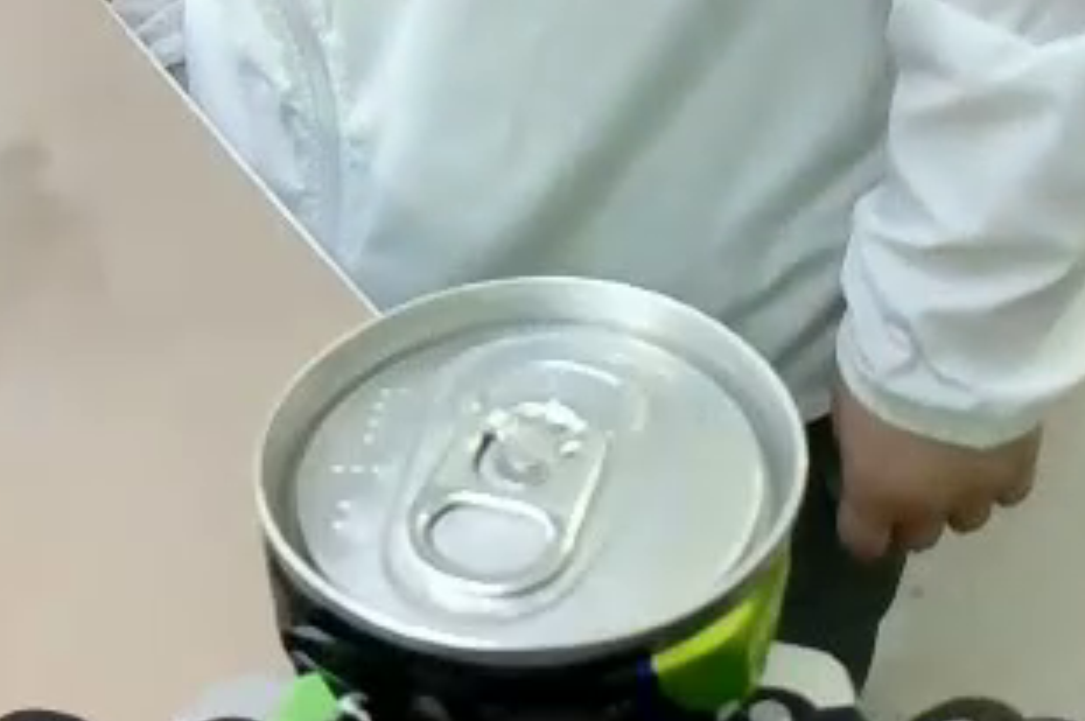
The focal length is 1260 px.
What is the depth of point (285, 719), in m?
0.105
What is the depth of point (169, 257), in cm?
35.7
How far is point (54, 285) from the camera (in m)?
0.363
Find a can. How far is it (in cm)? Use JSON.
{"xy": [530, 484], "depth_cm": 11.0}
